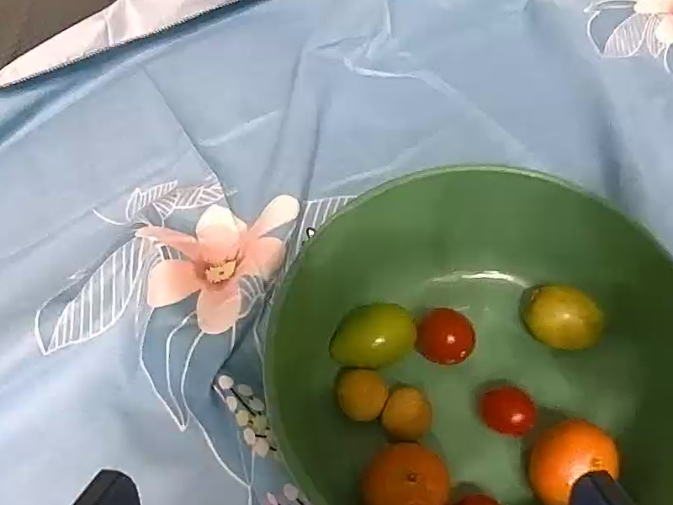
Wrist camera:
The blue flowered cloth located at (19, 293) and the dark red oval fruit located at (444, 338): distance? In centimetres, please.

28.6

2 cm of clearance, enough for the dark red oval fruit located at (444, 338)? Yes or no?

No

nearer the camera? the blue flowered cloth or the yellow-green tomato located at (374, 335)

yellow-green tomato

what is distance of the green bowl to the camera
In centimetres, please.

27.9

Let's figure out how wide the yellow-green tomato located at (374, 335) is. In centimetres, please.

4.3

